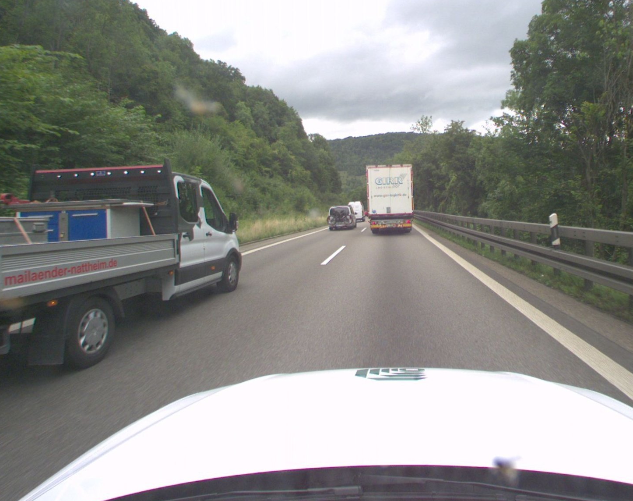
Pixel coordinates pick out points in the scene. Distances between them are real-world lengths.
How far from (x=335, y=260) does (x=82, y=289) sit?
7.88 meters

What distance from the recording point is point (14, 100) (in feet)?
40.3

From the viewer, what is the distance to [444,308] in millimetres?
6207

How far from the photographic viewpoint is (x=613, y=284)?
16.5 ft

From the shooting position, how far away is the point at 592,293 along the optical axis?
6381 mm

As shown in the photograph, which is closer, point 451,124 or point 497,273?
point 497,273

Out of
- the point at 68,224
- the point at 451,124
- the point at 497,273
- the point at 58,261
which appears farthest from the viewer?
the point at 451,124

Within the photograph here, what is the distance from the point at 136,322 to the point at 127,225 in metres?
1.41

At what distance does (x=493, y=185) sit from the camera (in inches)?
1204

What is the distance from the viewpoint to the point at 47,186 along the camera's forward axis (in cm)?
525

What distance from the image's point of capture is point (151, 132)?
18.8 metres

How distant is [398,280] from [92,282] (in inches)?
224

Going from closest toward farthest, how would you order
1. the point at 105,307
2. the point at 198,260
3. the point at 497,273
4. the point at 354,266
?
the point at 105,307 → the point at 198,260 → the point at 497,273 → the point at 354,266

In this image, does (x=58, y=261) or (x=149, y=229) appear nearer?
(x=58, y=261)

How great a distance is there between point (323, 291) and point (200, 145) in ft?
95.1

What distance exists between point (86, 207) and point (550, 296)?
264 inches

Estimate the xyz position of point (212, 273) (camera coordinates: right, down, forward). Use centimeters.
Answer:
(-173, 37, 785)

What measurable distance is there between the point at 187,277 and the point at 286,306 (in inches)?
60.0

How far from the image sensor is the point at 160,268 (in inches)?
240

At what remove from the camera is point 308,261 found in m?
12.9

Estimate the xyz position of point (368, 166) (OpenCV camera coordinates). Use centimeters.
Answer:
(289, -445, 2252)

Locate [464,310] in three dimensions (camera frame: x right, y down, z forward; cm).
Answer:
(217, 87, 604)

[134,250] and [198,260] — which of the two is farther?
[198,260]
